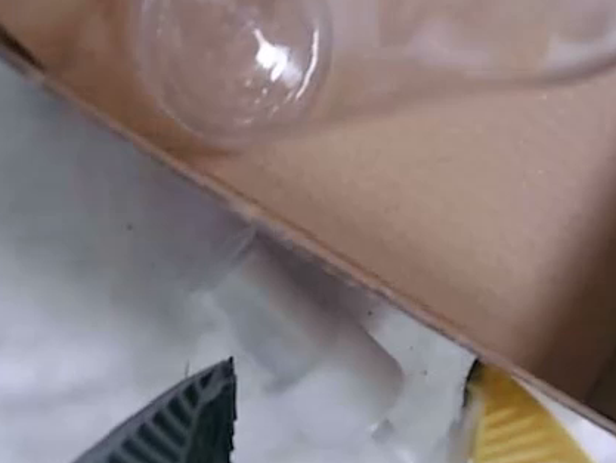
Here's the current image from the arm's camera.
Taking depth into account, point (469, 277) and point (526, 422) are 6 centimetres apart.
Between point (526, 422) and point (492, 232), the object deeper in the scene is point (492, 232).
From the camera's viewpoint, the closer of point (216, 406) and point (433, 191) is point (216, 406).
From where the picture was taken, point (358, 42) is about 14 centimetres away.
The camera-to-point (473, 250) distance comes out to 16 centimetres.
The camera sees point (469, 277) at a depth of 16 centimetres.
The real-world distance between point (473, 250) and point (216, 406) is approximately 7 centimetres.
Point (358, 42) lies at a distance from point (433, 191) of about 4 centimetres.
